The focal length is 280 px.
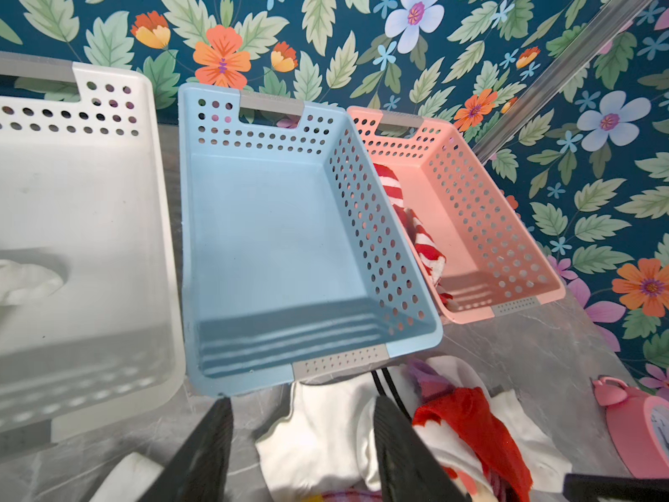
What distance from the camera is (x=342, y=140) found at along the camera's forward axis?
38.5 cm

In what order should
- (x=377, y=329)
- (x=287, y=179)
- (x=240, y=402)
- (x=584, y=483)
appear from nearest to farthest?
(x=584, y=483) → (x=240, y=402) → (x=377, y=329) → (x=287, y=179)

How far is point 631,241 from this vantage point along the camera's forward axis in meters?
0.533

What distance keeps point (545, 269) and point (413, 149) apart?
256 mm

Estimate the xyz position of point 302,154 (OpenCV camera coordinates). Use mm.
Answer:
(-49, -129, 402)

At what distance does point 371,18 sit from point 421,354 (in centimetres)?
40.7

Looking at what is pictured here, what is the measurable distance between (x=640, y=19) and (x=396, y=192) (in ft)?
1.514

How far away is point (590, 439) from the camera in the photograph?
0.385 meters

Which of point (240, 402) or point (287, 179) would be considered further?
point (287, 179)

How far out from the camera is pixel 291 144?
0.383 meters

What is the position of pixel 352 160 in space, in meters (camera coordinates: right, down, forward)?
(0.021, -0.109, 0.366)

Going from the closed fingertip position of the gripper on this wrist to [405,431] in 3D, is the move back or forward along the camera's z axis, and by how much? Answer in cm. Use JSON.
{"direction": "back", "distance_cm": 1.7}

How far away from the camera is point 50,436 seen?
126 millimetres

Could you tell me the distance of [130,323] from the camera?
22.7 centimetres

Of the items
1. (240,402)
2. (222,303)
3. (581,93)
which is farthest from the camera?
(581,93)

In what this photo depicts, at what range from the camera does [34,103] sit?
0.242 metres

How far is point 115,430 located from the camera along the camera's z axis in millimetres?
195

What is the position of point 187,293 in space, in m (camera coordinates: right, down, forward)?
(-0.102, 0.027, 0.184)

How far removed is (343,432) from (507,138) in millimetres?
675

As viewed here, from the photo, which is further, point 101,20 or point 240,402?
point 101,20

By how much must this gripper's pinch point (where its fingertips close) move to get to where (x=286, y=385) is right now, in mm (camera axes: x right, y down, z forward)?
(-38, 69, 168)

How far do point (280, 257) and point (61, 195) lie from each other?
0.224 meters

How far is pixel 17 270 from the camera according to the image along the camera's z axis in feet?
0.608

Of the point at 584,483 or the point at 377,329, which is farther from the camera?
the point at 377,329

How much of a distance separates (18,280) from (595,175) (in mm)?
812

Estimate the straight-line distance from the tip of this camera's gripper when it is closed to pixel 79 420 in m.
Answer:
0.134

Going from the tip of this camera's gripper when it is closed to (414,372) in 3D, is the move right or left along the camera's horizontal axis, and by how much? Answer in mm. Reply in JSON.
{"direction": "right", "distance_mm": 86}
